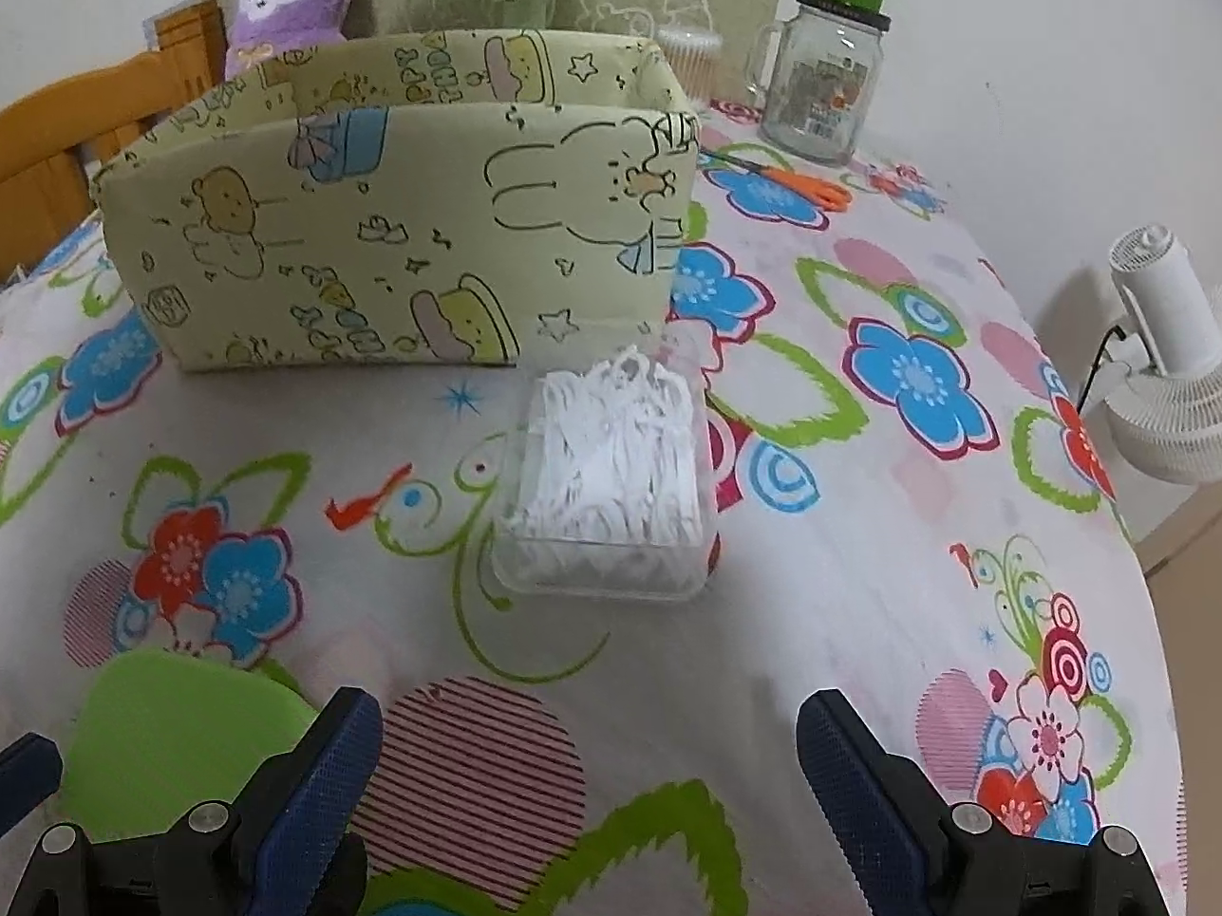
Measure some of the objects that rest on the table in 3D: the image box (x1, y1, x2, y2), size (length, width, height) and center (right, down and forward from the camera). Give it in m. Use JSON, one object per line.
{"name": "clear plastic container", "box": [491, 365, 718, 602], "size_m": [0.072, 0.059, 0.015], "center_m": [-0.003, 0.008, 0.170]}
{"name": "white cotton swab container", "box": [491, 363, 718, 602], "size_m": [0.071, 0.061, 0.015], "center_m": [-0.001, 0.008, 0.169]}

